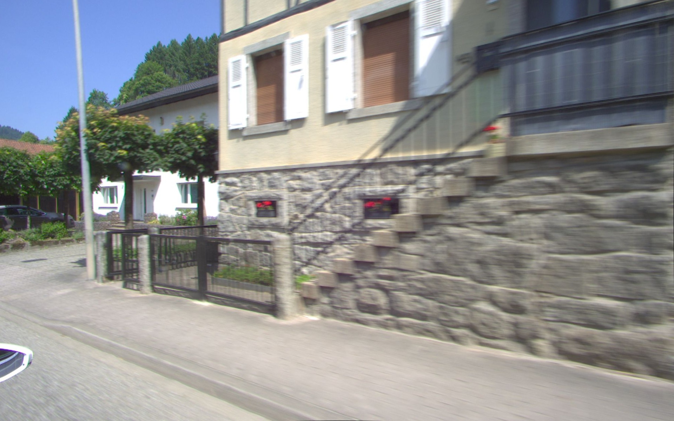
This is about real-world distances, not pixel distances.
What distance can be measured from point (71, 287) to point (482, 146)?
8.06 metres

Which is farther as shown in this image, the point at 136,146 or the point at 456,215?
the point at 136,146

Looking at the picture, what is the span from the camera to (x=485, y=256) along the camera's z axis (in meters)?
3.39

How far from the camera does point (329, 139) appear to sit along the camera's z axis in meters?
5.78

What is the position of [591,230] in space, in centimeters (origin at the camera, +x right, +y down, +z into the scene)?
(219, 11, 297)

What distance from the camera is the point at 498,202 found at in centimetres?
336

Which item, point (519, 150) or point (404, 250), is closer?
point (519, 150)

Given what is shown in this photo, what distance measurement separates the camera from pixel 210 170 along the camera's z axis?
10005 millimetres

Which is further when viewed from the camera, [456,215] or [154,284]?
[154,284]

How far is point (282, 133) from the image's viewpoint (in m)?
6.35

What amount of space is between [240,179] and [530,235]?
5347 mm

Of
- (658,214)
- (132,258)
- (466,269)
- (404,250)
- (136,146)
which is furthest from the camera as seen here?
(136,146)

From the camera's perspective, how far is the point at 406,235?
3860mm

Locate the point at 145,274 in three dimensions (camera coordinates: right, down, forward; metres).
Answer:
(-3.52, 1.02, 6.33)

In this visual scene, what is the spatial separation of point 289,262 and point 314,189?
1.74m

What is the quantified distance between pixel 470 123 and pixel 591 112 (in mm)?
1801

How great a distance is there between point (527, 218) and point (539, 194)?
23 cm

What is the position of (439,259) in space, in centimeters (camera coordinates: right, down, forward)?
(108, 43, 362)

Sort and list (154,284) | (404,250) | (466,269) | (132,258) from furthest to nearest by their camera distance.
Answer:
(132,258) > (154,284) > (404,250) > (466,269)

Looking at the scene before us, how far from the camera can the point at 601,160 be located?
115 inches

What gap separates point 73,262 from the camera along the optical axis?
986cm

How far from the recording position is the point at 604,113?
9.39ft

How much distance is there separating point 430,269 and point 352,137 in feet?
8.83
